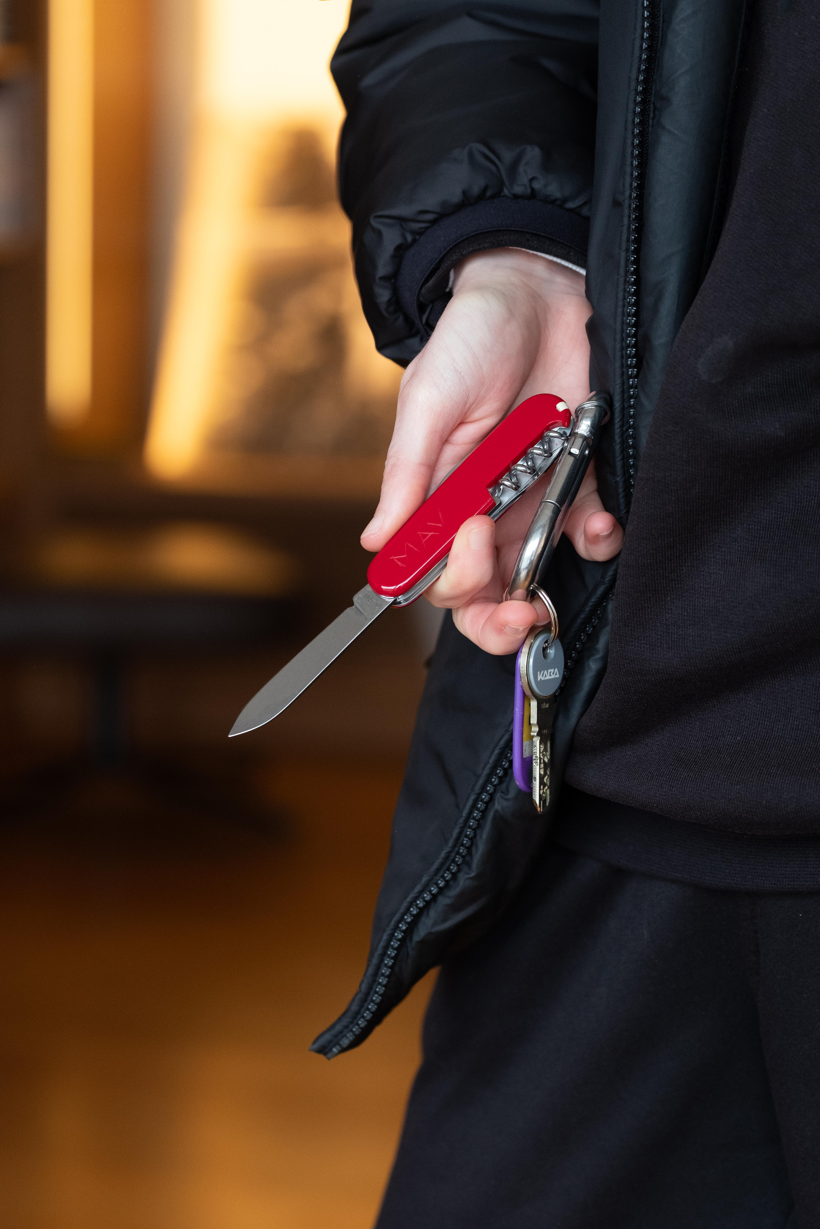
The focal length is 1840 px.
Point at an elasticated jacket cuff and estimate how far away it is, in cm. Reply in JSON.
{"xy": [483, 239], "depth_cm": 63.9}
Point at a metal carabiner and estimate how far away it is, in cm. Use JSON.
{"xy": [557, 503], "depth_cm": 61.2}
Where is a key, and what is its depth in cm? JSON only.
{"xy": [535, 712], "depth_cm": 60.3}
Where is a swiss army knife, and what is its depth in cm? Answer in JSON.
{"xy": [428, 541], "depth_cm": 61.8}
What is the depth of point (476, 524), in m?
0.61
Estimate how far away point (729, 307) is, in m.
0.55
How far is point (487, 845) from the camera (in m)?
0.63
